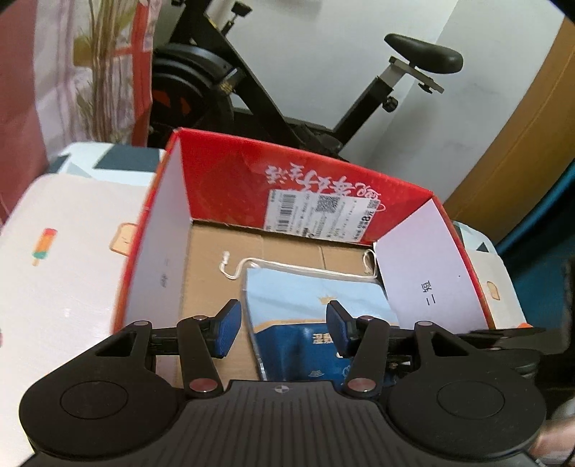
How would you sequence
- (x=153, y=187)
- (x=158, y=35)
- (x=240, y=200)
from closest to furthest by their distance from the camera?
1. (x=153, y=187)
2. (x=240, y=200)
3. (x=158, y=35)

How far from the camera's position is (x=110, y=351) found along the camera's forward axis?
72 millimetres

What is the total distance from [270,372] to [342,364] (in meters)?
0.06

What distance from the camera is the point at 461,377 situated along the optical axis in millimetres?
53

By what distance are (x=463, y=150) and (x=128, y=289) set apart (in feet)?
2.82

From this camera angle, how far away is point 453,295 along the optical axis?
0.24m

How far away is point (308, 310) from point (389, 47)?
1.06m

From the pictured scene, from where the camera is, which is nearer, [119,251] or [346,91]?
[119,251]

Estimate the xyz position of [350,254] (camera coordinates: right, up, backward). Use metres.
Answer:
(0.093, -0.016, -0.359)

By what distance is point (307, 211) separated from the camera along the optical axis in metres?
0.30

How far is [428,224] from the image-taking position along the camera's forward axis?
29.8cm

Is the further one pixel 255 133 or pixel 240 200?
pixel 255 133

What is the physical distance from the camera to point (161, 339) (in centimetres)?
8.6

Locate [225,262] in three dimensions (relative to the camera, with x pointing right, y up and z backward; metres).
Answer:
(-0.064, -0.022, -0.292)

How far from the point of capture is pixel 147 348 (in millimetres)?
74

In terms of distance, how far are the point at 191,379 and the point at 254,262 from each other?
0.796ft

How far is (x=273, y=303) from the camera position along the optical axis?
254 mm

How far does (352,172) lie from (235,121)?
0.66 m

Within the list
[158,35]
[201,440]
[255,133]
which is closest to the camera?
[201,440]

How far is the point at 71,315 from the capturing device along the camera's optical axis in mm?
200

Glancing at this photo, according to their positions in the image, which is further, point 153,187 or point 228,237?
point 228,237

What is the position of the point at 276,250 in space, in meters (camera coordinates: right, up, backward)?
(-0.008, -0.010, -0.324)

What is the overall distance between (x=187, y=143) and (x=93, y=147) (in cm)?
27.1
